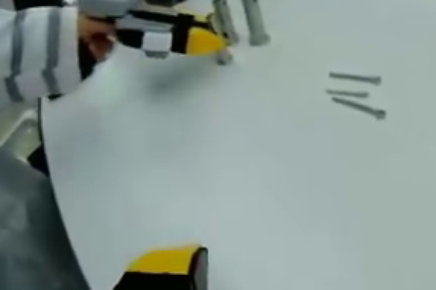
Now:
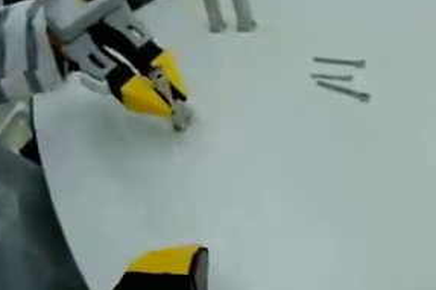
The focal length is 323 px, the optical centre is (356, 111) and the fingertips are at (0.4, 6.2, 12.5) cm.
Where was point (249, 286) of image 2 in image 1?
[250, 289]
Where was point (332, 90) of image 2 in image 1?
[347, 106]
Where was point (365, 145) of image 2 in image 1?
[379, 160]
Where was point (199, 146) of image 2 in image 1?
[207, 154]
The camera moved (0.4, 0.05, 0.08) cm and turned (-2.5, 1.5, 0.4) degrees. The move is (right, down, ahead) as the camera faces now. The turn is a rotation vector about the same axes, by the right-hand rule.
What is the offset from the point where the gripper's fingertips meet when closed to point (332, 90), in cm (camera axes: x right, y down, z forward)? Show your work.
In image 1: (347, 106)
Lens distortion: small
With the camera's turn undone = (347, 106) rotated by (2.5, -1.5, -0.4) degrees = (338, 92)
Shift in x = 338 − 332 = 6 px, too small to triangulate
Depth by eye ≈ 28.3 cm
Right of the camera = (x − centre x) × depth / focal length = (332 − 356) × 28.3 / 323 = -2.1 cm
Down from the camera = (y − centre y) × depth / focal length = (90 − 111) × 28.3 / 323 = -1.8 cm
From the fingertips = (right, down, depth) − fingertips = (-2.1, -1.8, 28.3) − (0.4, 6.2, 12.5) = (-2.5, -8.0, 15.8) cm
Between the fingers? no
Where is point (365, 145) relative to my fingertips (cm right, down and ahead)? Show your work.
In image 1: (379, 160)
Lens distortion: small
With the camera's turn undone = (379, 160) rotated by (2.5, -1.5, -0.4) degrees = (371, 145)
Shift in x = 371 − 365 = 6 px, too small to triangulate
Depth by eye ≈ 23.4 cm
Right of the camera = (x − centre x) × depth / focal length = (365 − 356) × 23.4 / 323 = 0.7 cm
Down from the camera = (y − centre y) × depth / focal length = (145 − 111) × 23.4 / 323 = 2.5 cm
From the fingertips = (right, down, depth) − fingertips = (0.7, 2.5, 23.4) − (0.4, 6.2, 12.5) = (0.3, -3.7, 10.9) cm
Between the fingers? no
